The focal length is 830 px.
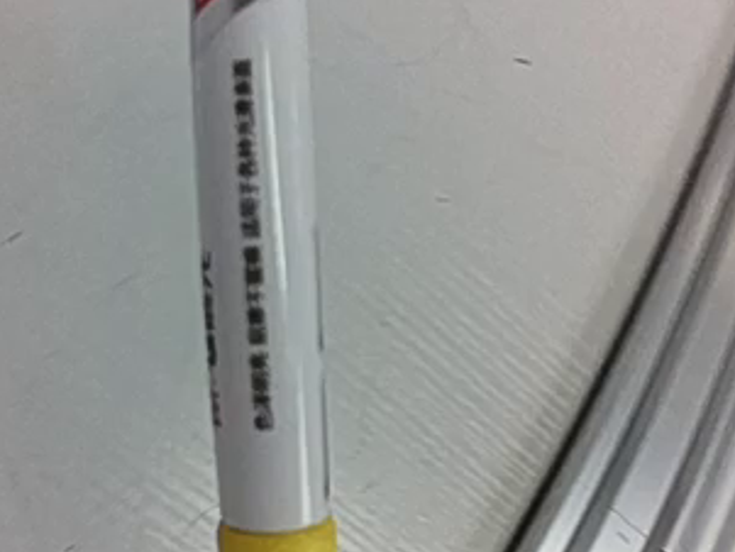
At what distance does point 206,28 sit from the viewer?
0.075m

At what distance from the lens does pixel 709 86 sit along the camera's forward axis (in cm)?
36.8

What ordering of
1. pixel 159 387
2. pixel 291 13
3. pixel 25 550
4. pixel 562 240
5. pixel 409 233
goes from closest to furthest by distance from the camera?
pixel 291 13, pixel 25 550, pixel 159 387, pixel 409 233, pixel 562 240

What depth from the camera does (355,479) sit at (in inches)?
9.77

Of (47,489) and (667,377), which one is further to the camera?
(667,377)

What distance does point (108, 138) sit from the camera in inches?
9.56

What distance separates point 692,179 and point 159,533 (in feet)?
0.859

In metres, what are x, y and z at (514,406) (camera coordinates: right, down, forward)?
(0.050, 0.044, 0.277)

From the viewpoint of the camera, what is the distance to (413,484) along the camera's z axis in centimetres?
25.6

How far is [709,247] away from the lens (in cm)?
32.5

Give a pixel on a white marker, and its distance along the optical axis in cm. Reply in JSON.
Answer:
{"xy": [255, 194], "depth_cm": 7.6}

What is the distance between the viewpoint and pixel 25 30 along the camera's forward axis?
0.787 ft

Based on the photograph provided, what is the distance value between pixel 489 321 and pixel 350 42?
0.358ft

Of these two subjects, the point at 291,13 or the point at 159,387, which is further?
the point at 159,387

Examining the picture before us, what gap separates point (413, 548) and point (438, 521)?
12mm

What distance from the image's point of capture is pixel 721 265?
0.323 metres

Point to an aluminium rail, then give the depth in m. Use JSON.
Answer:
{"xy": [694, 438], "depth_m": 0.294}

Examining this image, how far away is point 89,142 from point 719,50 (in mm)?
304

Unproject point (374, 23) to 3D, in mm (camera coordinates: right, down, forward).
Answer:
(3, -92, 295)
